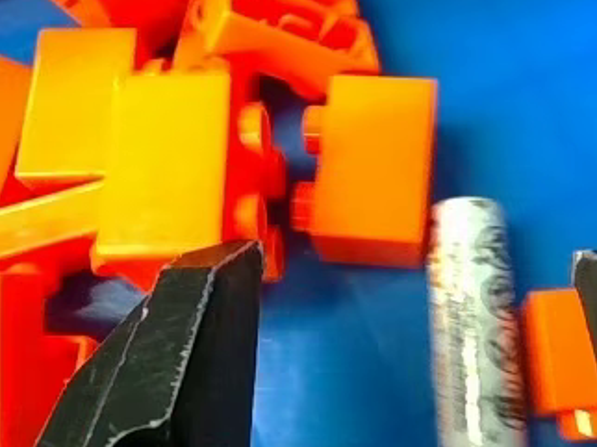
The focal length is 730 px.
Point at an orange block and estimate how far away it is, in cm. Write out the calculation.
Pixel: (560, 360)
Endpoints: (543, 289), (576, 440)
Apparent size = √((576 - 543)² + (440 - 289)²) = 155 px
Physical size ≈ 2.4 cm
Distance from the camera = focal length × physical size / apparent size = 730 × 2.4 / 155 = 11.3 cm
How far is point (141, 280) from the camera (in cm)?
11.9
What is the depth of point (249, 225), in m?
0.113
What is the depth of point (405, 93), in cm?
12.9
